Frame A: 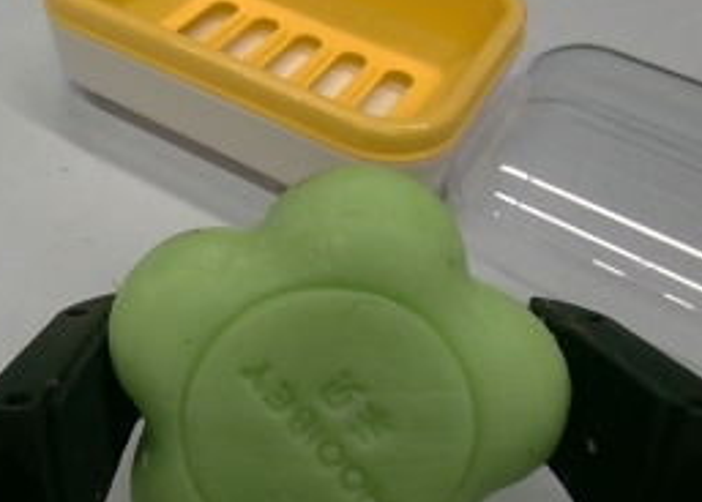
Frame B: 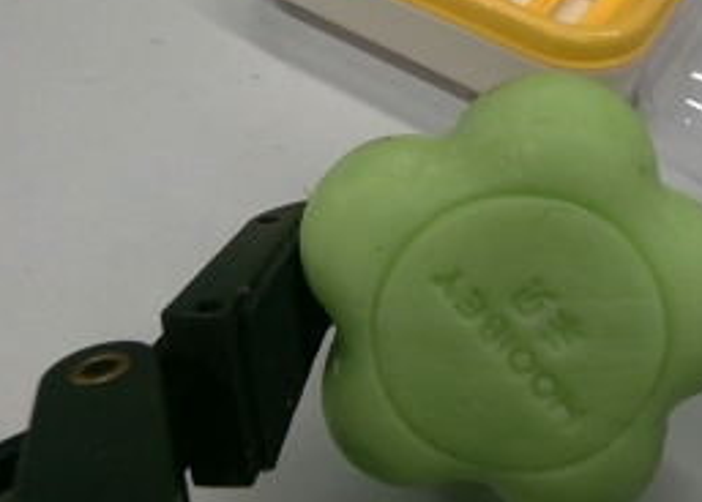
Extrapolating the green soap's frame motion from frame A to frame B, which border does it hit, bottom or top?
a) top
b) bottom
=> a
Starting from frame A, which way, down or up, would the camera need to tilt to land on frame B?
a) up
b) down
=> b
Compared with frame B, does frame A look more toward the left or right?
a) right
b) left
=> a
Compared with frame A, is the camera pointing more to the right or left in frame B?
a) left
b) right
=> a
